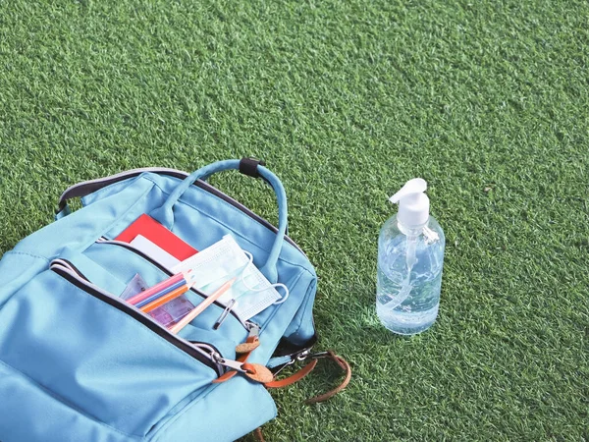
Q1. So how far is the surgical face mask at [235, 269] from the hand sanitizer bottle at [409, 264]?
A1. 0.23 meters

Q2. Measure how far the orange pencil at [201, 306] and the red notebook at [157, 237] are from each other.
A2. 0.12 meters

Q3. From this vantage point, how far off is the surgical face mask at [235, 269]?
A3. 1.52 meters

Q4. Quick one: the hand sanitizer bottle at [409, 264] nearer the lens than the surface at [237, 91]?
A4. yes

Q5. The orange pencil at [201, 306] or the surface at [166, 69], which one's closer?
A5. the orange pencil at [201, 306]

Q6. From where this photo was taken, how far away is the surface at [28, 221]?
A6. 1.71 meters

